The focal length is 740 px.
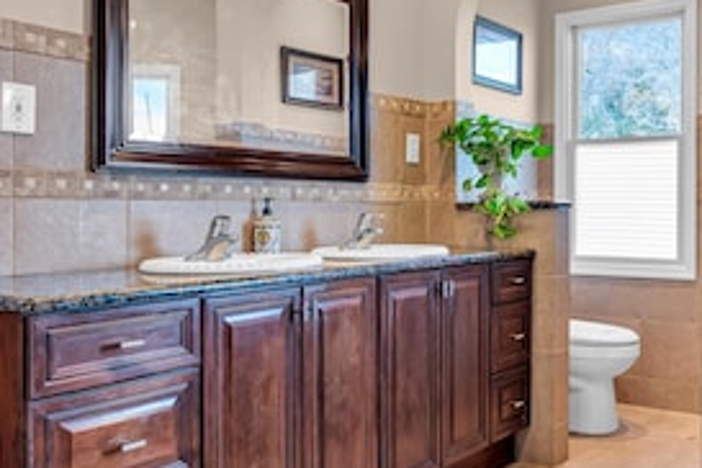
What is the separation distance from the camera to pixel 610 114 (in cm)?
375

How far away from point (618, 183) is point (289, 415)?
2.38 meters

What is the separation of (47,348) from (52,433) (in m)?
0.17

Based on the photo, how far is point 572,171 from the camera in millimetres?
3879

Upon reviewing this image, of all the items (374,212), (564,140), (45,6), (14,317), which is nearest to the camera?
(14,317)

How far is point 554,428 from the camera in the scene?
2.85 m

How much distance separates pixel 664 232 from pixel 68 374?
2.87 metres

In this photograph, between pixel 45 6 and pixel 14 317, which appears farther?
pixel 45 6

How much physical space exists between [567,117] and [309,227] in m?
1.82

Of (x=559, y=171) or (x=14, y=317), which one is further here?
(x=559, y=171)

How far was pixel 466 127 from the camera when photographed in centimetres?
301

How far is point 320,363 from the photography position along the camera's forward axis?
213 cm

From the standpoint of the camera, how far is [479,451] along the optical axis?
2742 millimetres

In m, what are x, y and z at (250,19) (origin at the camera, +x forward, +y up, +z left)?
(2.55, 0.71, 0.30)

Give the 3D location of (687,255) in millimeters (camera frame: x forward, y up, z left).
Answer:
(3436, -113, -1681)

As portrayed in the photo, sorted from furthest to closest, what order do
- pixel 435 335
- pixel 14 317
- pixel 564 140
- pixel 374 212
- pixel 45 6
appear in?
pixel 564 140 > pixel 374 212 > pixel 435 335 > pixel 45 6 > pixel 14 317

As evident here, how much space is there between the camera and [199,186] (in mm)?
2415

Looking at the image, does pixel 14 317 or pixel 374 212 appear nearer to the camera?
pixel 14 317

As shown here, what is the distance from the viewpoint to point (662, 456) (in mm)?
2870

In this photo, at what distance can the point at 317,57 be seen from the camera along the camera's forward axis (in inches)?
108

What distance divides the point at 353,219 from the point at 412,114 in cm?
55

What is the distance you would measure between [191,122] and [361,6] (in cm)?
91

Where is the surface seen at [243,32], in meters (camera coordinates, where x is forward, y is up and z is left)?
(2.53, 0.66, 0.32)
